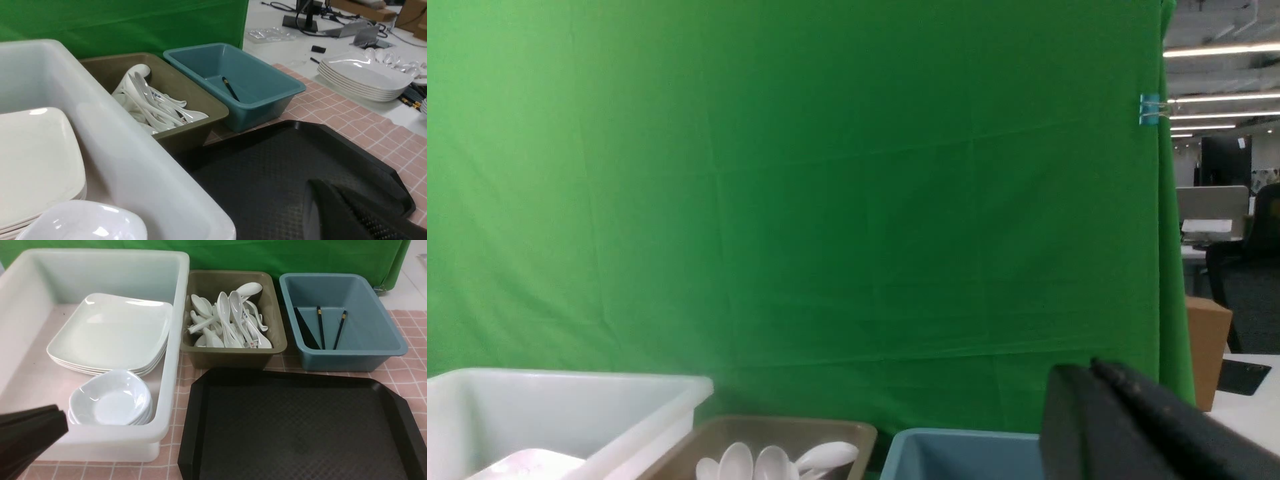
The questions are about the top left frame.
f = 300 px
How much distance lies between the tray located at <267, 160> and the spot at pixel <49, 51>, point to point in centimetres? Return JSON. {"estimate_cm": 44.0}
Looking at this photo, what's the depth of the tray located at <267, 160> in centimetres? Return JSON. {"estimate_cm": 58.6}
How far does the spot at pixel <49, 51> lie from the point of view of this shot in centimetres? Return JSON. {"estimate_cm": 52.2}
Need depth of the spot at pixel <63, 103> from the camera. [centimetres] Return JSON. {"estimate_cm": 52.9}
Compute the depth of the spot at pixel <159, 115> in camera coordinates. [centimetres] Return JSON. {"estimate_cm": 55.7}
